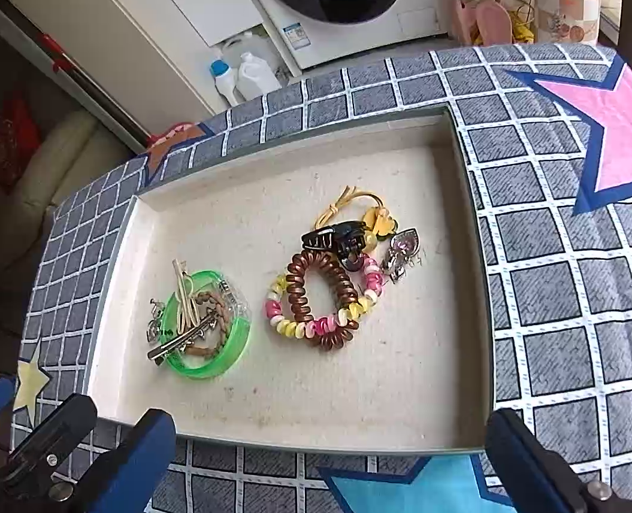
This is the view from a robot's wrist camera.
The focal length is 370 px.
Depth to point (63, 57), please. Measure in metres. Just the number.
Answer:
0.780
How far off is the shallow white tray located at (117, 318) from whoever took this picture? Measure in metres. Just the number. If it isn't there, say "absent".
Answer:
0.289
